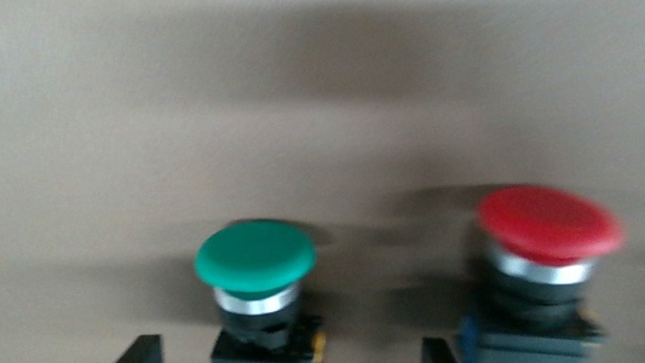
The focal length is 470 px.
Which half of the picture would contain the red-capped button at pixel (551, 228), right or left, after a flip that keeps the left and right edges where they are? right
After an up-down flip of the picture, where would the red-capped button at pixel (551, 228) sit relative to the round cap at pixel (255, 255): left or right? right
